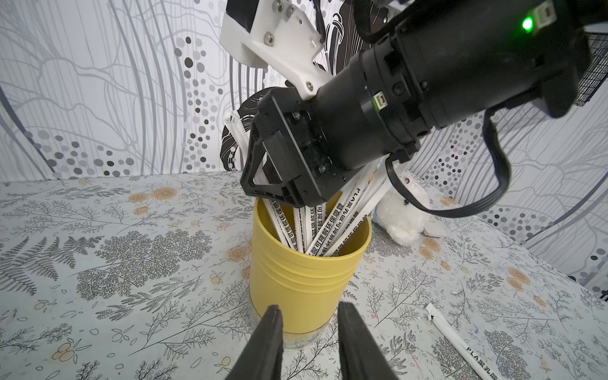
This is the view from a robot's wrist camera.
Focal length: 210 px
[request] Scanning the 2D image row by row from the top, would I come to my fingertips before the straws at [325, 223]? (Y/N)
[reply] N.
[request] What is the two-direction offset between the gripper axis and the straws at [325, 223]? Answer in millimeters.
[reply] 19 millimetres right / 46 millimetres down.
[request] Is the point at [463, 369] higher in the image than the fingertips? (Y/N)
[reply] N.
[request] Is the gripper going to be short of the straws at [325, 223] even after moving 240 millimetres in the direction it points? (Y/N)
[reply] N.
